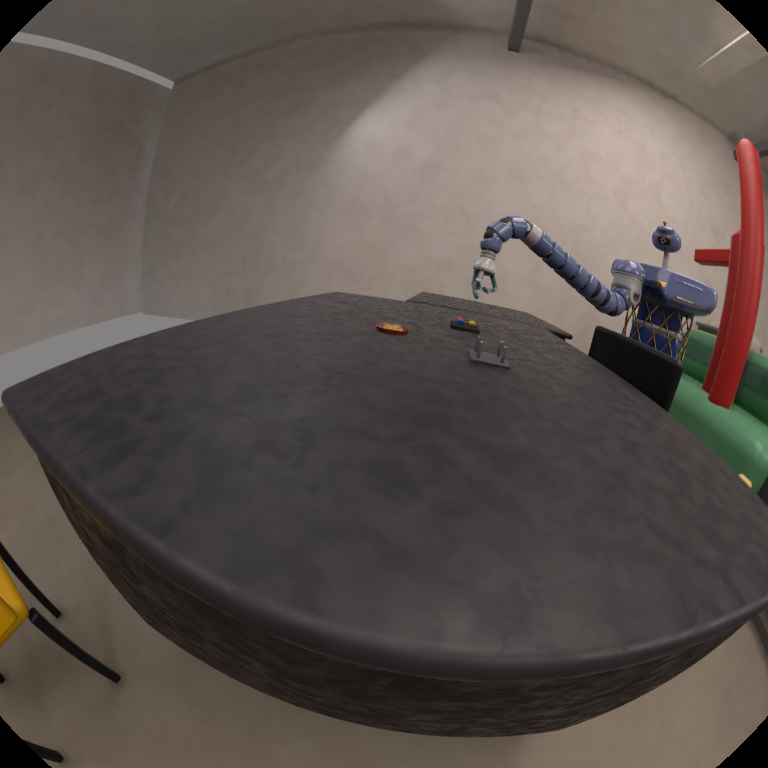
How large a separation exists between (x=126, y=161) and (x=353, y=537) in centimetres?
800.8

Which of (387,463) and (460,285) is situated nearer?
(387,463)

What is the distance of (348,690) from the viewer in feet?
0.816

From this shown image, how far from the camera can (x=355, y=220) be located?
3.908 metres

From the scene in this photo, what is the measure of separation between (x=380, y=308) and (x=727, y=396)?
106.58 inches

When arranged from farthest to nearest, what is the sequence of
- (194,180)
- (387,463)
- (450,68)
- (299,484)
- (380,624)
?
(194,180) > (450,68) > (387,463) > (299,484) > (380,624)

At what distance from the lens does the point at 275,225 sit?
4138mm

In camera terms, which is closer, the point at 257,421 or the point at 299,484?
the point at 299,484

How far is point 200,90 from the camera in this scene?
3.318 metres

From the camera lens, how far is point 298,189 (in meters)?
3.876

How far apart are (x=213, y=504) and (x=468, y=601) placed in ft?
0.664

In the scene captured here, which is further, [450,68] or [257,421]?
[450,68]

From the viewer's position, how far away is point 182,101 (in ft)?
11.265

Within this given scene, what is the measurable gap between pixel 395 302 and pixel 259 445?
1.511 metres

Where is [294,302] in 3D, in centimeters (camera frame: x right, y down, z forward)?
(-39.1, -35.6, 126.6)

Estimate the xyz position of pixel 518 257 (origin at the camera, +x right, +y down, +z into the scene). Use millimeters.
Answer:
(1824, -1715, 3633)

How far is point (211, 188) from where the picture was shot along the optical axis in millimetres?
4076

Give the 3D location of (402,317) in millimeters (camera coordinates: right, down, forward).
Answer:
(73, -264, 1195)

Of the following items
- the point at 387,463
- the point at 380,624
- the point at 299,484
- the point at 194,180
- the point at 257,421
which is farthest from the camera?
the point at 194,180

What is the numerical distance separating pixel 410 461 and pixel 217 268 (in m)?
5.605

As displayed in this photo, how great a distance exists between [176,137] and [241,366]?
23.692 feet

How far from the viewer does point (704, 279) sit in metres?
2.844

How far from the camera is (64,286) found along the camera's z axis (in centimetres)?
329.3
